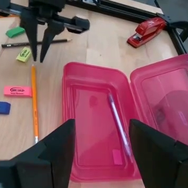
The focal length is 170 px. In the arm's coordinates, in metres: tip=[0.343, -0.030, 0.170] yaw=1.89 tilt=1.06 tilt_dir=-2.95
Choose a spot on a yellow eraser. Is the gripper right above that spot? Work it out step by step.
Yellow eraser: pixel (24, 54)
Spot straight below the gripper: (64, 186)
Offset right in the picture ~ -0.113 m
Offset up in the picture ~ 0.254 m
Picture right, in the arm's axes = (cos(yaw), sin(yaw)) = (cos(1.89), sin(1.89)) = (-0.314, 0.949)
Picture up, in the arm's axes = (-sin(yaw), cos(yaw)) = (-0.949, -0.314)
Move = offset right * picture right + offset up * picture up = -0.113 * (-0.314, 0.949) + 0.254 * (-0.949, -0.314) = (-0.206, -0.187) m
Goal = tip + move = (0.343, -0.030) + (-0.206, -0.187) = (0.137, -0.217) m
Length of the move = sqrt((-0.206)**2 + (-0.187)**2) = 0.278 m
Lined up (within 0.02 m)? 0.278 >= 0.02, so no
